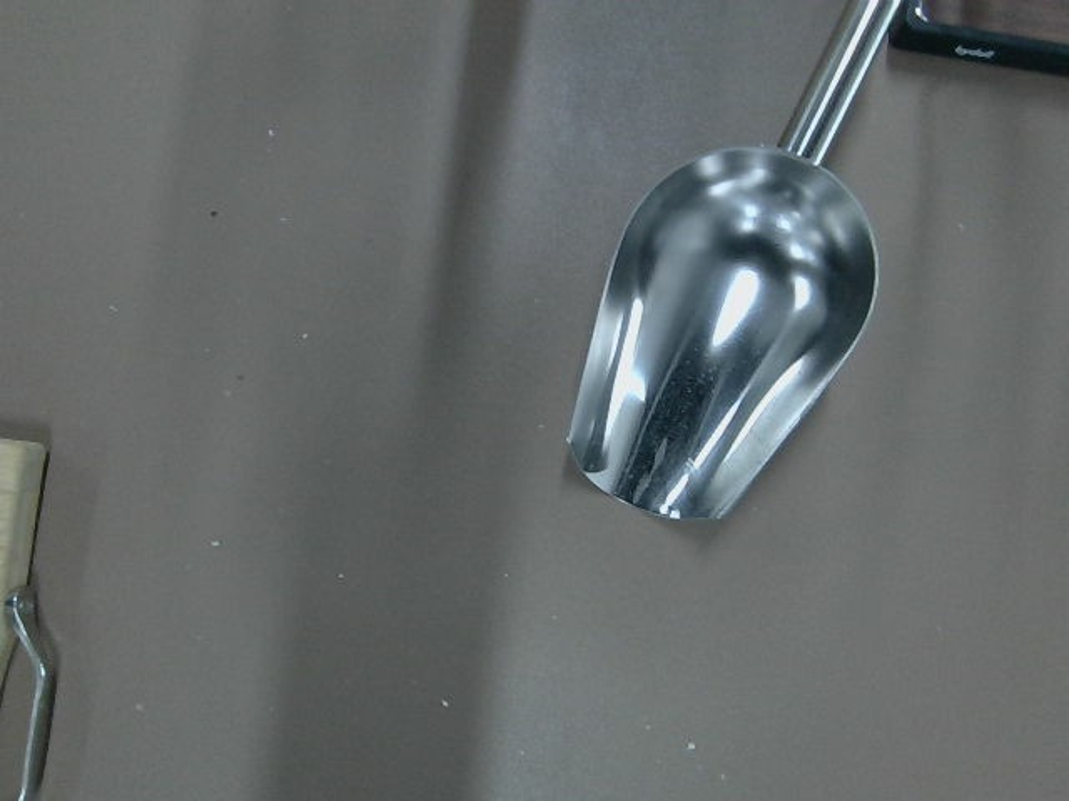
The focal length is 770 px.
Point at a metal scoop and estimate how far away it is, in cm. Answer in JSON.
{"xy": [740, 291], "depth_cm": 29.6}
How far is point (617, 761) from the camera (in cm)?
31.1
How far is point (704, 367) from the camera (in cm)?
29.8
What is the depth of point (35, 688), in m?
0.318
